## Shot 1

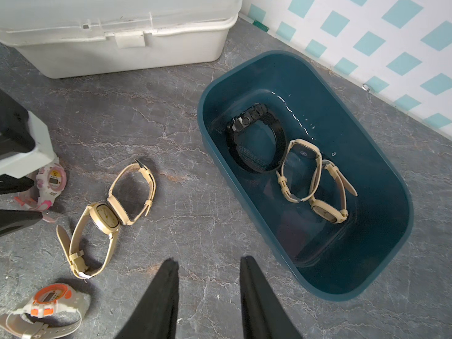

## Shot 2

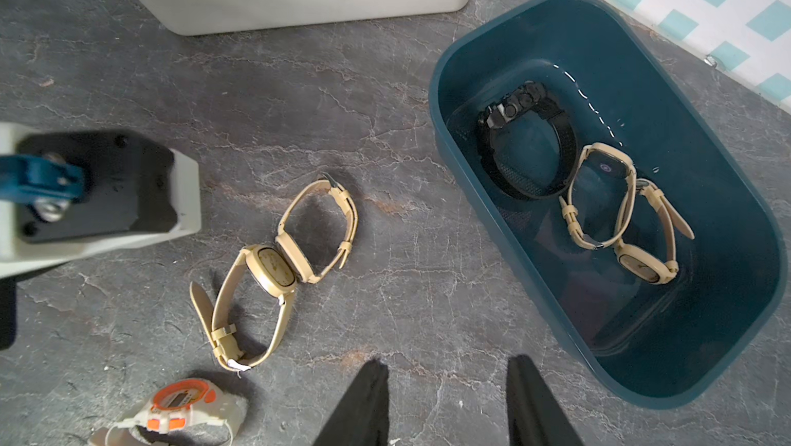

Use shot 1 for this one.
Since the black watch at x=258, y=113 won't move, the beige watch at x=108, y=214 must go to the right in the image to meet it.
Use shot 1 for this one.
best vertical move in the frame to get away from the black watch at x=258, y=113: down
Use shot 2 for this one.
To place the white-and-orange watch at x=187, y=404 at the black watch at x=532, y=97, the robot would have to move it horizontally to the right in the image.
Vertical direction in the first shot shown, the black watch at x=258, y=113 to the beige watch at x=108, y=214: down.
